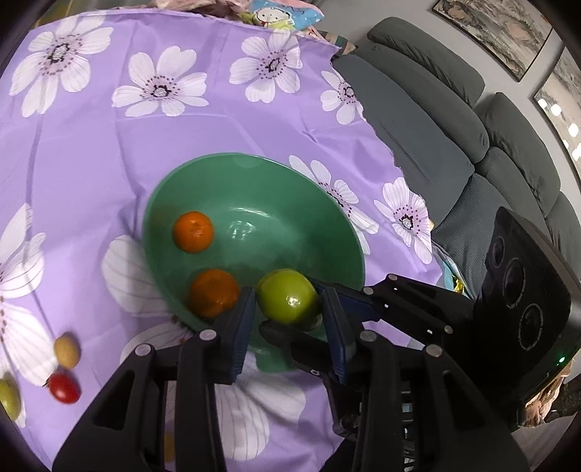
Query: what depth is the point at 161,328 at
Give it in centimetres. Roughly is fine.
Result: 14 cm or so.
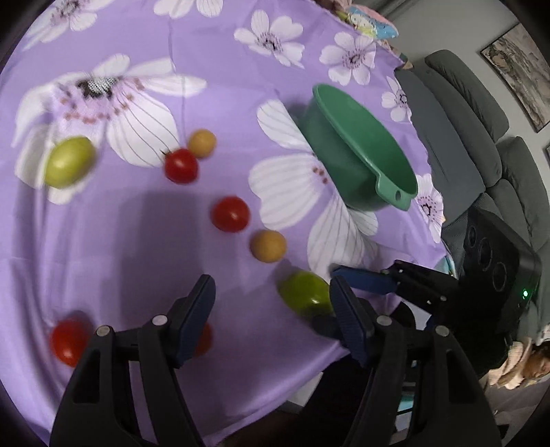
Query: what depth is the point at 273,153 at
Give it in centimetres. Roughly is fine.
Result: 22 cm or so.
